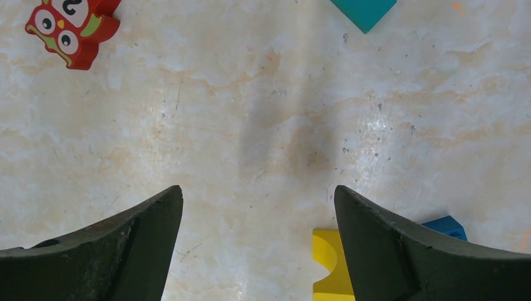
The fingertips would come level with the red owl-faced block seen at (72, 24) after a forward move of 0.13 metres.
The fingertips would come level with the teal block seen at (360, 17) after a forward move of 0.10 metres.
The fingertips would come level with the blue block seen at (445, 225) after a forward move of 0.01 metres.
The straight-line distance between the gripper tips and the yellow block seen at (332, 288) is 0.08 metres.
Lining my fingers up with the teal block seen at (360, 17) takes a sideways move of 0.07 metres right.
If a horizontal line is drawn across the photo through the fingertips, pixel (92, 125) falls above it.
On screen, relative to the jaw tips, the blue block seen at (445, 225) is lower.
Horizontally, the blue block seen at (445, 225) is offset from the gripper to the right.
